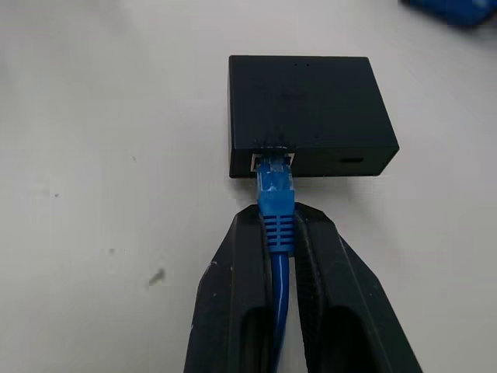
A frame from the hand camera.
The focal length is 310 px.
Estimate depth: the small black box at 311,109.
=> 9.9 cm or so.
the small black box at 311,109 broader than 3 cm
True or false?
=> true
